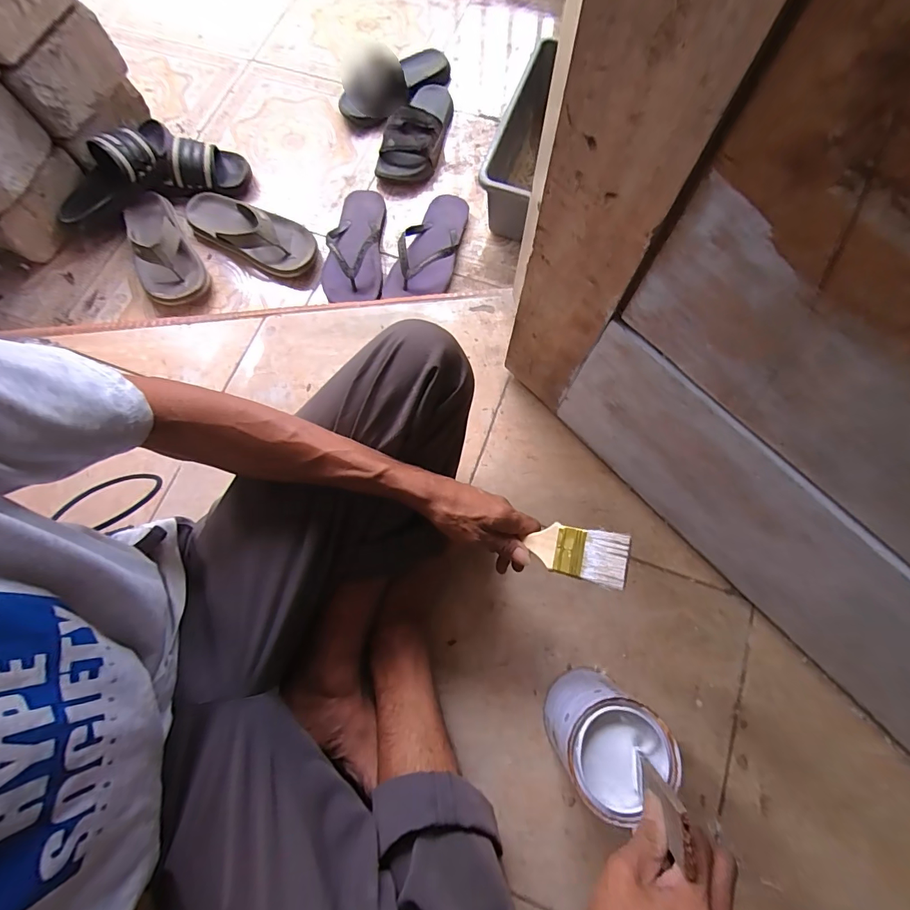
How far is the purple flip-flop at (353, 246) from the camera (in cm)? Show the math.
Edge pixels: (356, 190), (350, 301)
True span ≈ 20.4 cm
Span in the image = √((356 − 350)² + (301 − 190)²) = 111 px
Focal length ≈ 410 px
Depth = focal length × true span ÷ span in the image = 410 × 20.4 ÷ 111 = 75.4 cm
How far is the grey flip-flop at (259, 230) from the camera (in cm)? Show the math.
Edge pixels: (185, 207), (315, 263)
True span ≈ 25.9 cm
Span in the image = √((315 − 185)² + (263 − 207)²) = 142 px
Depth = focal length × true span ÷ span in the image = 410 × 25.9 ÷ 142 = 74.8 cm
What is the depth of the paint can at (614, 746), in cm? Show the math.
Edge pixels: (576, 669), (677, 792)
True span ≈ 17.3 cm
Span in the image = √((677 − 576)² + (792 − 669)²) = 159 px
Depth = focal length × true span ÷ span in the image = 410 × 17.3 ÷ 159 = 44.6 cm
